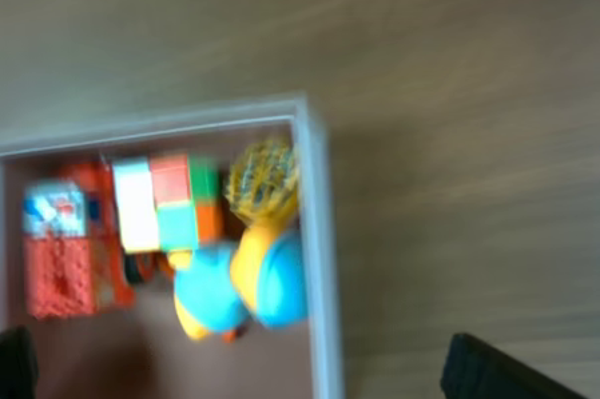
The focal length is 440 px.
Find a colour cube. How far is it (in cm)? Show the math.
Location: (166, 186)
Endpoints: (117, 208), (217, 199)
Apparent size = sqrt((217 - 117)^2 + (208 - 199)^2) = 100 px
Actual size ≈ 6.0 cm
Distance from the camera = focal length * actual size / apparent size = 440 * 6.0 / 100 = 26.4 cm
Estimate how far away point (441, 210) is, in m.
0.255
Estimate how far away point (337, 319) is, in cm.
27.0
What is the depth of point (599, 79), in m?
0.234
